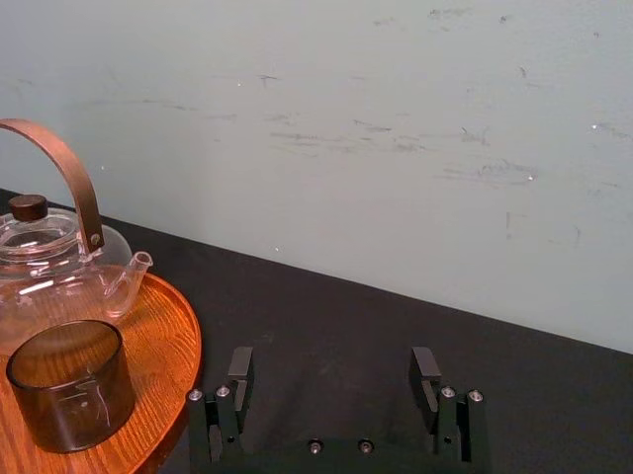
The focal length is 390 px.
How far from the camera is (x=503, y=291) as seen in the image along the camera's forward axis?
0.411 metres

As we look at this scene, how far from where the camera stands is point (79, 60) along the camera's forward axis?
1.664 ft

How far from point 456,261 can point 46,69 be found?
1.961ft

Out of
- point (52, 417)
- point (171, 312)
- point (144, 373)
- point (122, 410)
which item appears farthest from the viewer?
point (171, 312)

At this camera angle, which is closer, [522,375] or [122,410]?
[122,410]

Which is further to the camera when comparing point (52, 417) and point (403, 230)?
point (403, 230)

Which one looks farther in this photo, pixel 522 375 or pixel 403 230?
pixel 403 230

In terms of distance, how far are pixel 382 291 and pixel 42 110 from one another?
1.834 feet

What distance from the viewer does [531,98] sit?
13.13 inches

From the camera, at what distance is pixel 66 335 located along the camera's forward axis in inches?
11.19

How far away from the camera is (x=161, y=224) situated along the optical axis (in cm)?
56.8

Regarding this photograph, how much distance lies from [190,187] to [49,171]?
283mm

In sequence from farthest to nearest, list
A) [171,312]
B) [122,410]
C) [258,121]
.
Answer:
[258,121]
[171,312]
[122,410]

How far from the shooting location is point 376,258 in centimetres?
45.4

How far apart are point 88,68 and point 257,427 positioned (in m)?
0.498

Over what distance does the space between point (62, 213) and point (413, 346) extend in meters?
0.351

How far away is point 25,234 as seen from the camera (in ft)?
1.047

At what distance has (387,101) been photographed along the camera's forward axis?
1.247ft

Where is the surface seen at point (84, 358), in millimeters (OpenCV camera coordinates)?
(-176, 88, 291)

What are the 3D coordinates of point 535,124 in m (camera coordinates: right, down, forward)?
(0.191, -0.104, 0.340)

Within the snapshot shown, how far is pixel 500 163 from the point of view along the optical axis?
14.29 inches

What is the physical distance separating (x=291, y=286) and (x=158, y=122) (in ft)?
0.889

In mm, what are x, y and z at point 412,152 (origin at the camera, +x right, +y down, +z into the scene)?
(95, -91, 390)
